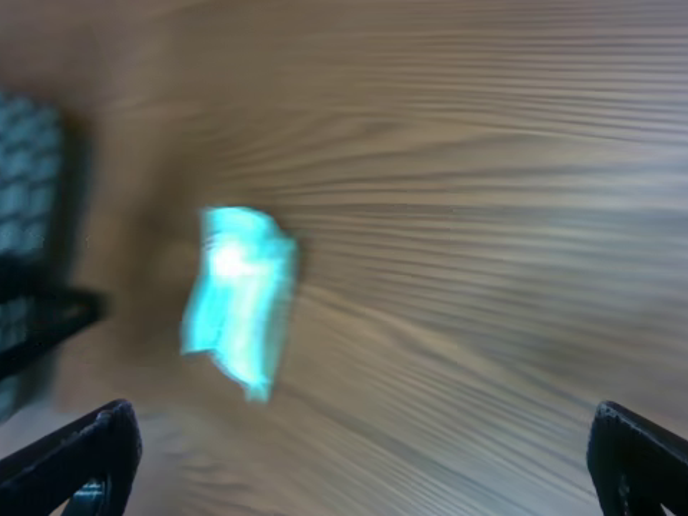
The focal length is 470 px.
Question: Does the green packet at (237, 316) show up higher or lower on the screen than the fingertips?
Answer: higher

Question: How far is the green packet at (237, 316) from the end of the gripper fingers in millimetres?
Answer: 242

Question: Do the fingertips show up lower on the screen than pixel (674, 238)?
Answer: yes

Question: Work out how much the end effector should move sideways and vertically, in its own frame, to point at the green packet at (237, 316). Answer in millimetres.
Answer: left 87, down 100

